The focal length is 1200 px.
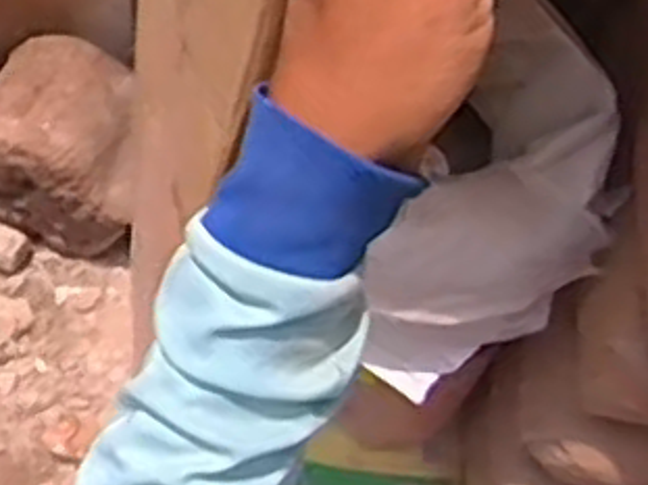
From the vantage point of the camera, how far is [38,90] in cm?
159.3

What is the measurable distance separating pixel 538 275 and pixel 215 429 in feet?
2.181

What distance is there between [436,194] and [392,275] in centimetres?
7.5

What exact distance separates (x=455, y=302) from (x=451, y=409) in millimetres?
349

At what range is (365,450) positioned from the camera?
4.633ft

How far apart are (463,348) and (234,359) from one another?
701 mm

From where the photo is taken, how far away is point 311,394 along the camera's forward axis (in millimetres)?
369

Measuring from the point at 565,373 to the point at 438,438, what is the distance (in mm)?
311

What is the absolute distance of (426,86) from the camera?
31.9cm

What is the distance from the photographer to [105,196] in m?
1.616

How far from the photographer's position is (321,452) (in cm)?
142.3

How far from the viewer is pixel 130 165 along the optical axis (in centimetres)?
159.9

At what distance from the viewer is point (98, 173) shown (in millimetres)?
1621

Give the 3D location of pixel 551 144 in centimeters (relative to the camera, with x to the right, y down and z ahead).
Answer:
(17.6, -7.7, 95.5)

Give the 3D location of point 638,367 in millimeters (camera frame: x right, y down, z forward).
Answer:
(243, 96, 973)

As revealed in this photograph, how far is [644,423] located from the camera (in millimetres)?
1037

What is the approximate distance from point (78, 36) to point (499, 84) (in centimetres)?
80.6

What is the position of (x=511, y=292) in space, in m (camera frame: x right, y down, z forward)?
(0.150, 0.039, 0.993)
